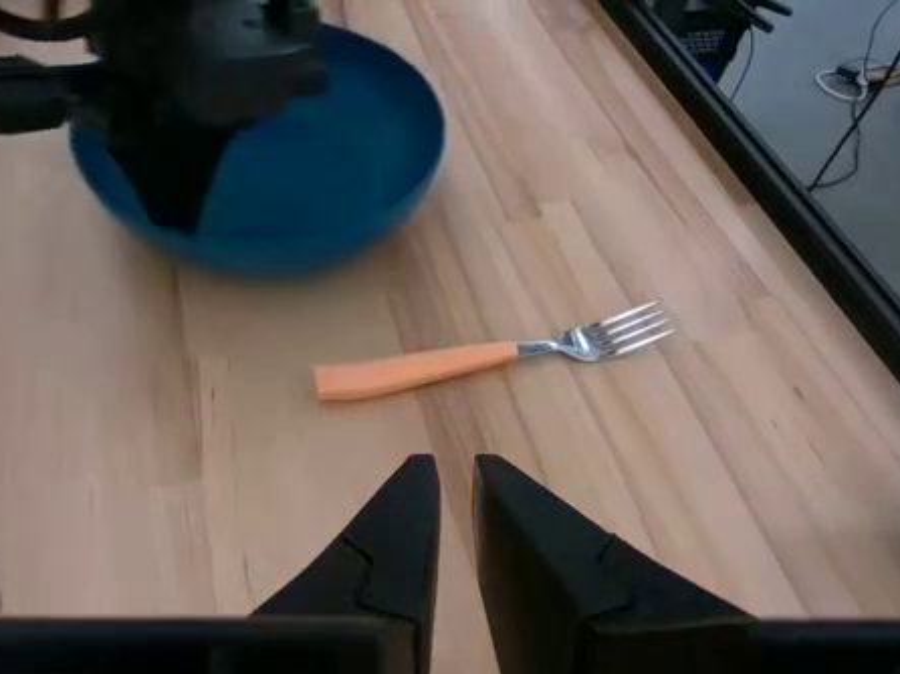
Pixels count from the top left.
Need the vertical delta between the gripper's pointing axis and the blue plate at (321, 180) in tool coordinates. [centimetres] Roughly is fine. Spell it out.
up two centimetres
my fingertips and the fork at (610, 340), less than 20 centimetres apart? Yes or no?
no
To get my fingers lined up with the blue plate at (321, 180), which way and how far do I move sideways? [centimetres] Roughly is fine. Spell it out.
left six centimetres
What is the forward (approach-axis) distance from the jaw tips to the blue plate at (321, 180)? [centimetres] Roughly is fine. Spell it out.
thirty-four centimetres
